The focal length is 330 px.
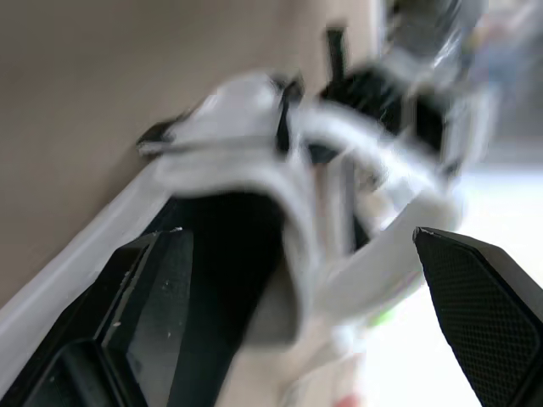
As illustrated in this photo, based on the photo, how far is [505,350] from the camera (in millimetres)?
63

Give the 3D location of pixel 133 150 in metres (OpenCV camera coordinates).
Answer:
(-0.048, -0.019, 0.117)

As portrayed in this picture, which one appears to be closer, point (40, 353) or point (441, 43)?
point (40, 353)

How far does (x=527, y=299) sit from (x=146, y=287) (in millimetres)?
72

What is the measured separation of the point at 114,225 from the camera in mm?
110

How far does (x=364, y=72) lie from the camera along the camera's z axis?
0.24m

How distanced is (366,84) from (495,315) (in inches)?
7.73

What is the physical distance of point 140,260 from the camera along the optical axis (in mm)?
71

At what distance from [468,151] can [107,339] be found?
204 mm

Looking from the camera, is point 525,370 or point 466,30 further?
point 466,30

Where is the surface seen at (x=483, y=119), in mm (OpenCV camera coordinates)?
(118, -47, 183)

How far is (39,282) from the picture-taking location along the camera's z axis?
0.09 meters

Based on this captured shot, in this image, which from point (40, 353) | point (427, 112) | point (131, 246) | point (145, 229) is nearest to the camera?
point (40, 353)

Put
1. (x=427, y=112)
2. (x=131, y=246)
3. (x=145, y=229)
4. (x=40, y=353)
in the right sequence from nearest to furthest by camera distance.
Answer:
(x=40, y=353) → (x=131, y=246) → (x=145, y=229) → (x=427, y=112)

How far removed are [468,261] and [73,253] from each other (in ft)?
0.35

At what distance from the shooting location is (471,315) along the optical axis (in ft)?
0.24

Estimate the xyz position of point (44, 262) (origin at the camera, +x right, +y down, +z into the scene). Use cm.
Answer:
(-6.3, 1.6, 9.2)

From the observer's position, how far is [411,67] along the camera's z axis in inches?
9.35

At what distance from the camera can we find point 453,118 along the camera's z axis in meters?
0.18

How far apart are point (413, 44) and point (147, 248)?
10.77 inches

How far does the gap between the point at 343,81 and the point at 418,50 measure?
83mm

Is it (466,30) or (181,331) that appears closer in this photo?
(181,331)

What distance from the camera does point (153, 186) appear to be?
0.12 m
